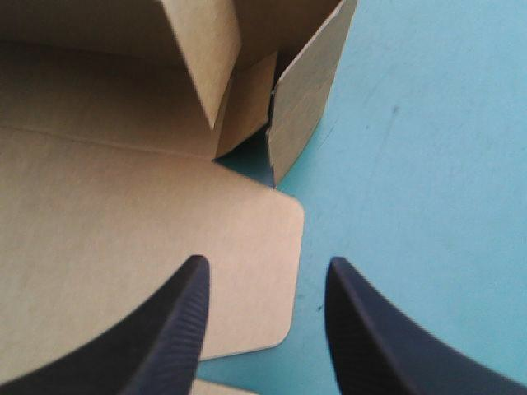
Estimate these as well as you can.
Question: Left or right: where is the box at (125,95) relative to the jaws? Return JSON.
Answer: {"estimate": "left"}

Question: vertical offset, wrist-cam image, gripper line to the box
Report lengths in mm. Return JSON. Positive means up.
Answer: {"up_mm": 4}

Question: Please tell me the depth of the box as seen from the camera. Report lengths in mm. Return JSON.
Answer: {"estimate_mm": 422}

